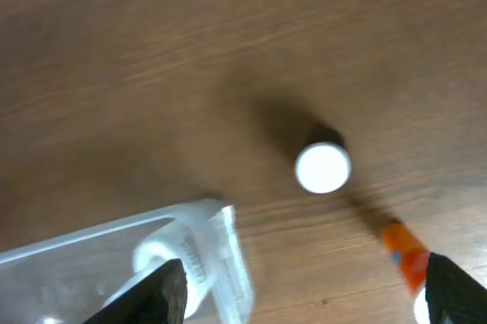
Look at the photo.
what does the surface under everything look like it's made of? It looks like brown wood.
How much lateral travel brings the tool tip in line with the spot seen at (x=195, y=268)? left 2.6 inches
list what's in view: clear bin with a white item, white-topped cylinder, orange and white object, dark gripper tips, brown surface
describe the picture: A downward view of a brown wood-look surface with a dark upright cylinder with a white top, an orange and white object near the right gripper finger, and a clear bin holding a white item at lower left.
